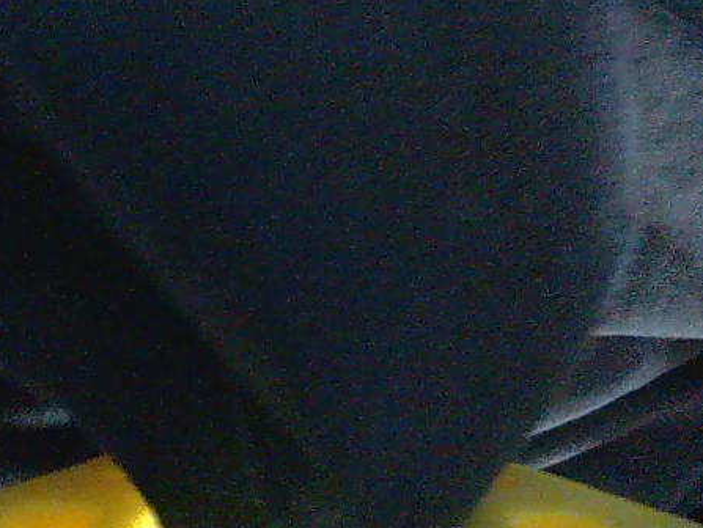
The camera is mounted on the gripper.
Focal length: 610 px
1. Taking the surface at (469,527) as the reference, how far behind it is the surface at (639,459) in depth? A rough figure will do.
10 centimetres.
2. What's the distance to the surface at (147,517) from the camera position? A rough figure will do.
7 centimetres.
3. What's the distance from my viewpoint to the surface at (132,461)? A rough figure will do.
7 centimetres.
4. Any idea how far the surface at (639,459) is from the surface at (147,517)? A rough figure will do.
15 centimetres.
